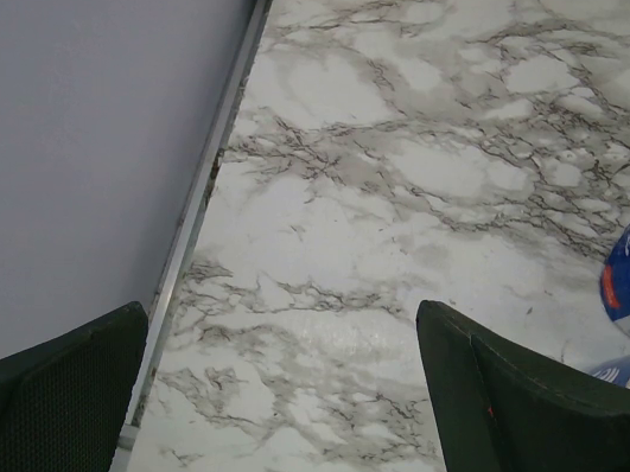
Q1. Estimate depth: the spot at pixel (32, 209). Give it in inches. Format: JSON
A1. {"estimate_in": 11.1}

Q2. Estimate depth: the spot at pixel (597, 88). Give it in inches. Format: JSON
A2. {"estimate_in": 15.7}

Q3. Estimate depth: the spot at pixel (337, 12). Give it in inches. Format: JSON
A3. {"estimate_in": 18.6}

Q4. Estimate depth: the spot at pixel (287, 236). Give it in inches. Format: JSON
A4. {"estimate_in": 15.5}

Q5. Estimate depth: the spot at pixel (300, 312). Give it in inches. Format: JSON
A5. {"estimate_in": 14.5}

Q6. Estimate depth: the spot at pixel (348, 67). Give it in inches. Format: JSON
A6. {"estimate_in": 17.5}

